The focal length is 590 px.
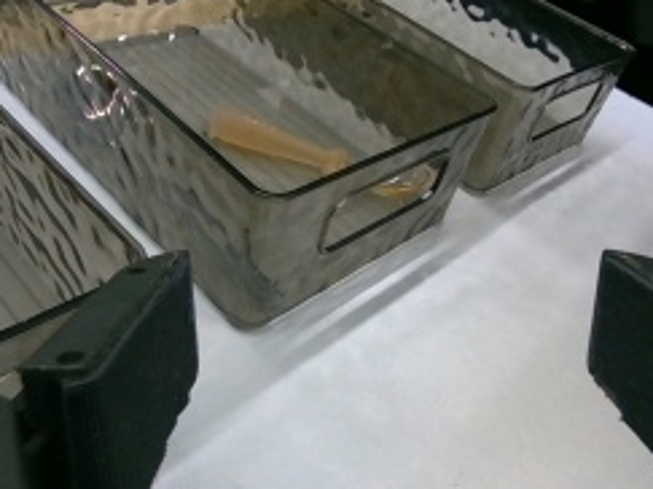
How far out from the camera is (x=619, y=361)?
0.09 meters

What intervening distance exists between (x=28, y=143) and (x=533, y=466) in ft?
0.73

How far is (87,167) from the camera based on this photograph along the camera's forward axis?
0.993ft

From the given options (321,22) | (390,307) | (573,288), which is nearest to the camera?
(390,307)

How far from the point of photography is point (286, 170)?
1.116ft

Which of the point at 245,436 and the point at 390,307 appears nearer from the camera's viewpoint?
the point at 245,436

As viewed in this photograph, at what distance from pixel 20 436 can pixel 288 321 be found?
0.659 ft

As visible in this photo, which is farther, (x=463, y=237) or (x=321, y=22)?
(x=321, y=22)

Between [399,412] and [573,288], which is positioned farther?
[573,288]

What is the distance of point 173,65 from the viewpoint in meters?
0.40

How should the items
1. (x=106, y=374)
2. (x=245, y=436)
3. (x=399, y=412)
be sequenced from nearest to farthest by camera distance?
1. (x=106, y=374)
2. (x=245, y=436)
3. (x=399, y=412)

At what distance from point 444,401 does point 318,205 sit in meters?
0.10

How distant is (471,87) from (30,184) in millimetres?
208

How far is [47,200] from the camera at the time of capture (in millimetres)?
206

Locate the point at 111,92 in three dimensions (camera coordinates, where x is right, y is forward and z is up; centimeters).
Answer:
(-9.1, 25.1, 6.5)

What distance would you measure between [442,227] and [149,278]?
0.27 metres

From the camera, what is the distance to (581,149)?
1.446 ft

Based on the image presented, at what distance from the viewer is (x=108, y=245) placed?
0.18 metres

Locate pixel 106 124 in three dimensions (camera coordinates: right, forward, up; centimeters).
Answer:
(-10.0, 26.8, 5.4)

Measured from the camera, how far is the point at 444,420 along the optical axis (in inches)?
9.44

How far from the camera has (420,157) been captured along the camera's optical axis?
0.847ft

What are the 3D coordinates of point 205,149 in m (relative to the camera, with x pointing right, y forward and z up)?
(-0.044, 0.214, 0.035)

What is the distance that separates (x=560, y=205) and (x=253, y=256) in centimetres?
24.0
